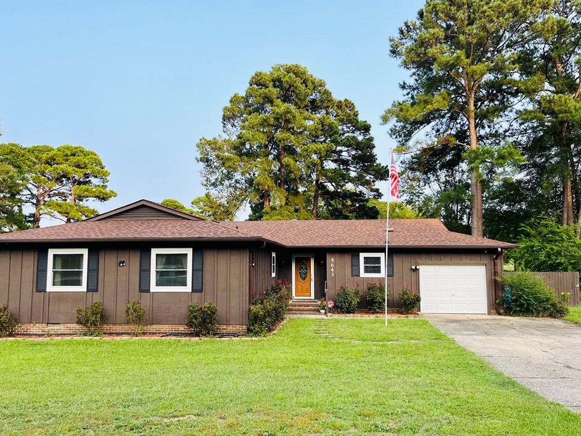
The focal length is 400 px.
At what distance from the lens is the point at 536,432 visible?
370 cm

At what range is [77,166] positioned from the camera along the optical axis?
2782 centimetres

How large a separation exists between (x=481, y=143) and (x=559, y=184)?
16.0 ft

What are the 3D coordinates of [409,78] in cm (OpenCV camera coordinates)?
(781, -916, 2626)

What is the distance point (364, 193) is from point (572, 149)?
12.4 metres

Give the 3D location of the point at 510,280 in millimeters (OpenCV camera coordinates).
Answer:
(7532, 2137, 13663)

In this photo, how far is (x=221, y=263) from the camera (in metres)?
10.0

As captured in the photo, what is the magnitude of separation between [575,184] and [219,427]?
26176 mm

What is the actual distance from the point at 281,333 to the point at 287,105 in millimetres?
20622

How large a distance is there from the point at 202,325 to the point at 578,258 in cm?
1712

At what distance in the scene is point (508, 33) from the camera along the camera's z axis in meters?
21.7

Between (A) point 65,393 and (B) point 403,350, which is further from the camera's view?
(B) point 403,350

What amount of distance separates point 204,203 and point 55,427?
2588 centimetres

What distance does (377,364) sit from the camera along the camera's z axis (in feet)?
21.2

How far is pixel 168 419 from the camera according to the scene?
4029 millimetres

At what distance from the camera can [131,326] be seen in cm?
990

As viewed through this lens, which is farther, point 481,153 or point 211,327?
point 481,153

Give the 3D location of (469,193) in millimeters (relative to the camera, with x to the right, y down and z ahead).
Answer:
(10408, -1433, 23313)

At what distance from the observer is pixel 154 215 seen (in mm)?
12191

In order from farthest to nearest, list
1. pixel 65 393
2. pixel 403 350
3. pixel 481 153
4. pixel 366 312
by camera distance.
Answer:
pixel 481 153 > pixel 366 312 > pixel 403 350 > pixel 65 393

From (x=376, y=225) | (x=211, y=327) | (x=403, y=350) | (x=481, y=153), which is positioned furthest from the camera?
(x=481, y=153)

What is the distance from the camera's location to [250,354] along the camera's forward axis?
24.0 ft

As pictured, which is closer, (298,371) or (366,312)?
(298,371)
